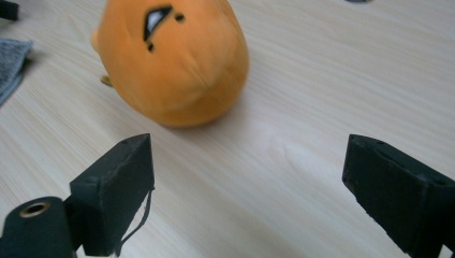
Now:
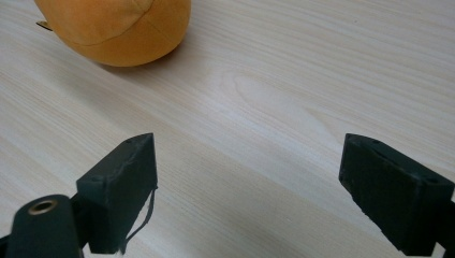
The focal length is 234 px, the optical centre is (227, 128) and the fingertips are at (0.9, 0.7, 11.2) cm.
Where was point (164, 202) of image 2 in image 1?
out of view
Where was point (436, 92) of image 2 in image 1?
out of view
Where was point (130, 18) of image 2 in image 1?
[195, 95]
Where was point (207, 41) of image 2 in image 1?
[256, 98]
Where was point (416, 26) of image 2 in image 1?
out of view
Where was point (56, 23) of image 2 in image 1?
[120, 86]
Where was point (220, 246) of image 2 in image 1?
out of view
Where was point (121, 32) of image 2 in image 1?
[184, 106]
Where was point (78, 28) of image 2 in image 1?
[143, 98]
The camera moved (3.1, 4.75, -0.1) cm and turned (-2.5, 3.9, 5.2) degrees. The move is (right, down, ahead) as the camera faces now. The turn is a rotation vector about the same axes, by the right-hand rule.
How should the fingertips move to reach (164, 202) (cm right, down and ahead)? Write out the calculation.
Same point in image 1: out of view, so can't triangulate
Depth: about 16.7 cm
Right of the camera = (x - centre x) * depth / focal length = (164 - 227) * 16.7 / 234 = -4.5 cm
Down from the camera = (y - centre y) * depth / focal length = (202 - 128) * 16.7 / 234 = 5.3 cm
Offset = (right, down, depth) - fingertips = (-4.5, 5.3, 16.7) - (0.9, 0.7, 11.2) = (-5.4, 4.6, 5.5) cm
Between the fingers? no
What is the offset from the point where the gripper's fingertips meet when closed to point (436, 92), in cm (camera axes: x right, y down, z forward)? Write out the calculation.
Same point in image 1: out of view, so can't triangulate
Depth: about 19.9 cm
Right of the camera: about 18.0 cm
Down from the camera: about -3.1 cm
Offset = (right, down, depth) - fingertips = (18.0, -3.1, 19.9) - (0.9, 0.7, 11.2) = (17.1, -3.8, 8.7) cm
Between the fingers? no
